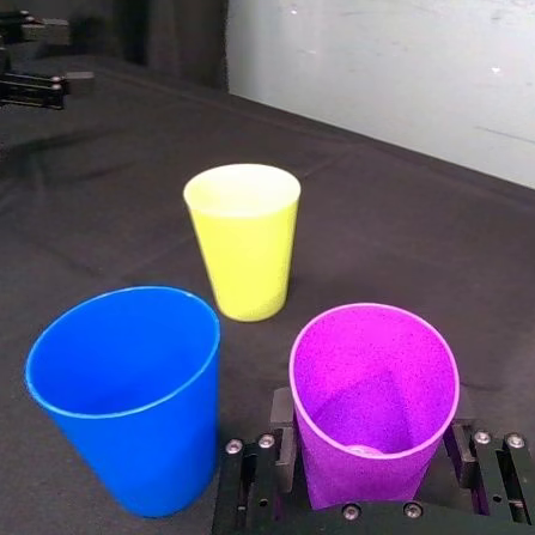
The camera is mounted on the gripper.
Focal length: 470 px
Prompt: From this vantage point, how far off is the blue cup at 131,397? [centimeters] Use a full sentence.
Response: The camera sees the blue cup at 131,397 at a depth of 21.2 centimeters.

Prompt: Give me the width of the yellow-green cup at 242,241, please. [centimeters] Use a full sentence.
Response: The yellow-green cup at 242,241 is roughly 5.4 centimeters across.

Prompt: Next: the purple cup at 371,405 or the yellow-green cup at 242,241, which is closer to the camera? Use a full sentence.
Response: Between the yellow-green cup at 242,241 and the purple cup at 371,405, the nearer to the camera turns out to be the purple cup.

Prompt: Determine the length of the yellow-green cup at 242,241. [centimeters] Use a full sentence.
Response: The true length of the yellow-green cup at 242,241, not its pixel size, is 9.6 centimeters.

